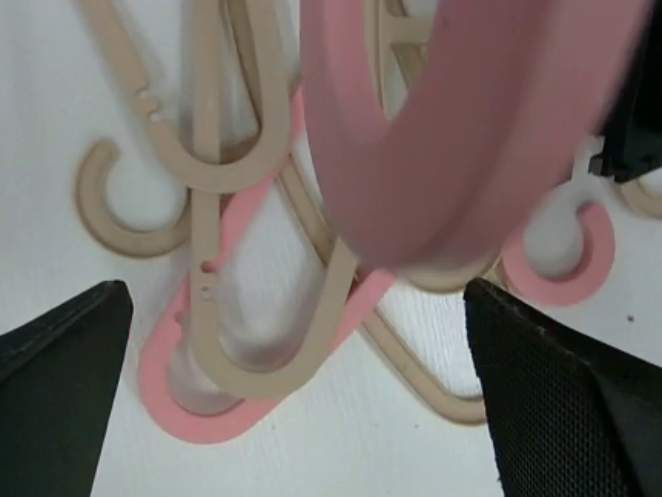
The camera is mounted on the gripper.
In this image, the depth of the spot at pixel 367,410 is roughly 14.8 inches.
Between the spot at pixel 158,370 and the spot at pixel 521,267, the nearer to the camera turns out to be the spot at pixel 158,370.
The distance from the spot at pixel 412,464 to the spot at pixel 221,434 is 4.8 inches.
The spot at pixel 143,94 is at a depth of 13.4 inches.
The distance separating the spot at pixel 367,410 and the spot at pixel 158,370 is roughly 5.1 inches.
The range from the camera to the spot at pixel 221,434 is 13.4 inches.
The 3D distance between the spot at pixel 143,94 and the spot at pixel 521,267 comes to 9.9 inches.
The spot at pixel 412,464 lies at roughly 15.1 inches from the camera.
